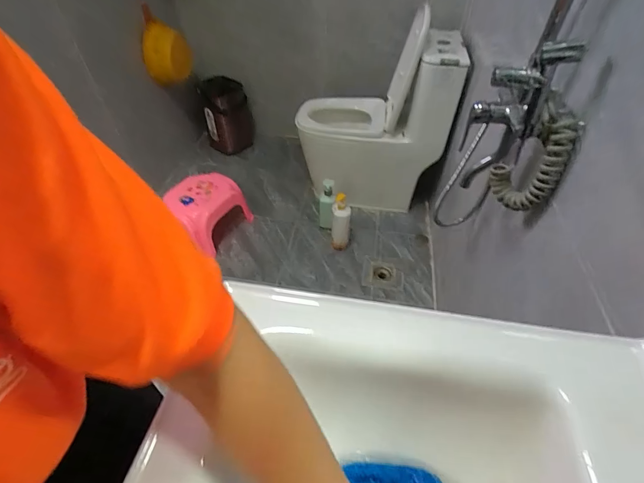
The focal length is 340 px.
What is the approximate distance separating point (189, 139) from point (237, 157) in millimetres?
290

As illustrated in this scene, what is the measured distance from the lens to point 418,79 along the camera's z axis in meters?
1.250

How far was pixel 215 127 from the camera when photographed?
1966 millimetres

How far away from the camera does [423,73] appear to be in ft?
3.906

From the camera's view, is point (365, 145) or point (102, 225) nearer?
point (102, 225)

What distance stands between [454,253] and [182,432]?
4.300ft

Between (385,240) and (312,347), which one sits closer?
(312,347)

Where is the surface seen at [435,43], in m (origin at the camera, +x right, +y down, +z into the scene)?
(0.426, -0.743, 1.275)

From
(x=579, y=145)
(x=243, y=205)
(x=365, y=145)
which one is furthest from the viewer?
(x=243, y=205)

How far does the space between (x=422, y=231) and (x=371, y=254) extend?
32.7cm

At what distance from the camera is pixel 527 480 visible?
12.62 inches

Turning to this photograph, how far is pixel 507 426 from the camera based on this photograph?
33.6 cm

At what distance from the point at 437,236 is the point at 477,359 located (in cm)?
120.2

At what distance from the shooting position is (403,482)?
0.343 meters

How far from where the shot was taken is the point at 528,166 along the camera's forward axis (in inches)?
23.92

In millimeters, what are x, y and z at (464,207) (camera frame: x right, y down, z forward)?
(399, -94, 949)

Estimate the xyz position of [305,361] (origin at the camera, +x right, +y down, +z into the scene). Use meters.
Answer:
(-0.017, 0.130, 0.368)

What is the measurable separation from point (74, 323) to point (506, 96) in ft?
2.287

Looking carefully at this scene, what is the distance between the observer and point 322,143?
1.496m

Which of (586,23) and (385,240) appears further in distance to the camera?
(385,240)

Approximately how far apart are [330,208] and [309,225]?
0.163 metres

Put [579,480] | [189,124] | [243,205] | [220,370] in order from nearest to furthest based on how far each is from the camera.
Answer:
[220,370]
[579,480]
[243,205]
[189,124]

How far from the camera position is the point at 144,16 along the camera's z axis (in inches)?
64.04
